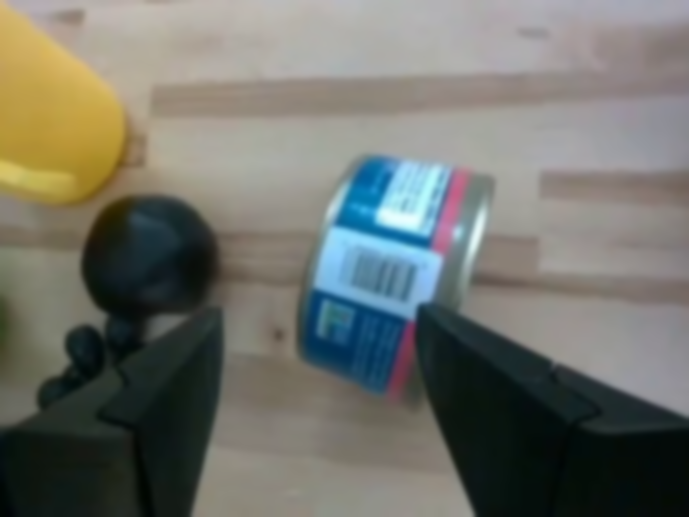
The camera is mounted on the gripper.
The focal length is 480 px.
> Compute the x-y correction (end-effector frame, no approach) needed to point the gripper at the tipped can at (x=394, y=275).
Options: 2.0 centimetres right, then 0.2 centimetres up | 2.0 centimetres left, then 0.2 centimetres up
2.0 centimetres right, then 0.2 centimetres up
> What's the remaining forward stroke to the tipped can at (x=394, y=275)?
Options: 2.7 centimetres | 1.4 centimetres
2.7 centimetres
